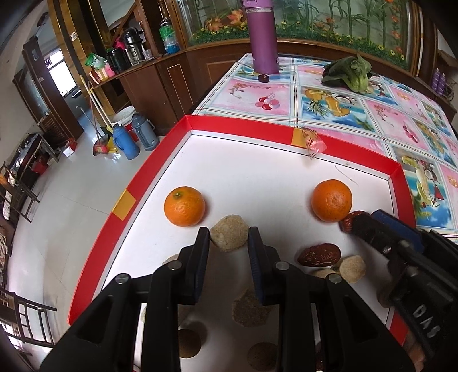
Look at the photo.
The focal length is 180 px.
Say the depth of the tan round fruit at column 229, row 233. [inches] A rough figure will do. 4 in.
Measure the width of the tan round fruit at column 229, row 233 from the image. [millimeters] 26 mm.
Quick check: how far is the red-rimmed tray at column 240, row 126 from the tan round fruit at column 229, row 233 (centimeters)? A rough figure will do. 12 cm.
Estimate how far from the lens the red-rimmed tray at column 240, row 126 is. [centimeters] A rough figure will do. 18 cm.
